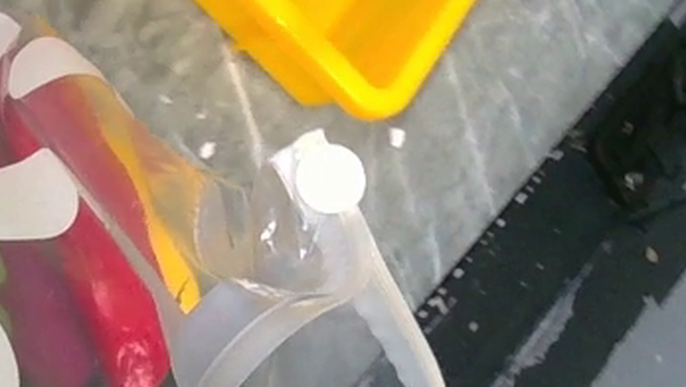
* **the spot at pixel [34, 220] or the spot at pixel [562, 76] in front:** The spot at pixel [34, 220]
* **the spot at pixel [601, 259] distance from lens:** 0.514 meters
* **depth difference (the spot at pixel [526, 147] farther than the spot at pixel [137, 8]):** 0.121 meters
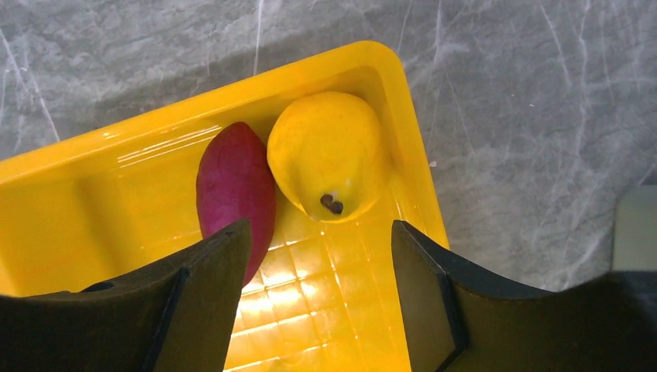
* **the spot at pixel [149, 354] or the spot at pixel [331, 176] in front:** The spot at pixel [149, 354]
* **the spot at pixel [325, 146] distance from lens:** 0.159 meters
